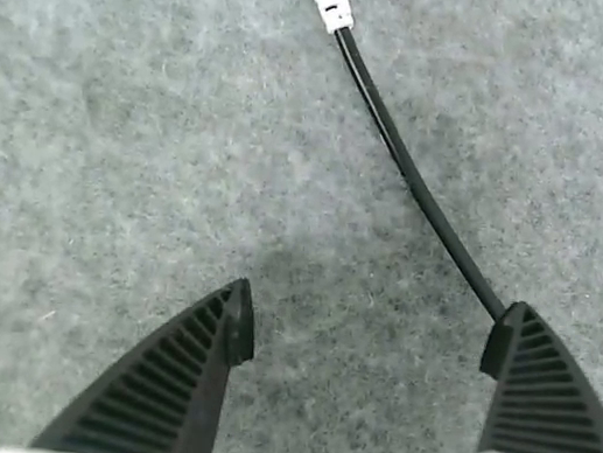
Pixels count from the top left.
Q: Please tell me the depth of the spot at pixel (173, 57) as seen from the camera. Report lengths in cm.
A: 15.8 centimeters
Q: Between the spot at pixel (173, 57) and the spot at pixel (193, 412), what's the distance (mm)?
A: 110 millimeters
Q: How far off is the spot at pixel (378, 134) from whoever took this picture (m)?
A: 0.174 meters
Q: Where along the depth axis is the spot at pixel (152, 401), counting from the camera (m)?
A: 0.086 meters
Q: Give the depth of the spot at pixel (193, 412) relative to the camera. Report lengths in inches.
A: 3.4 inches
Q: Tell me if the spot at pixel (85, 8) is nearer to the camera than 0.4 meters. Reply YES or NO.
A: YES
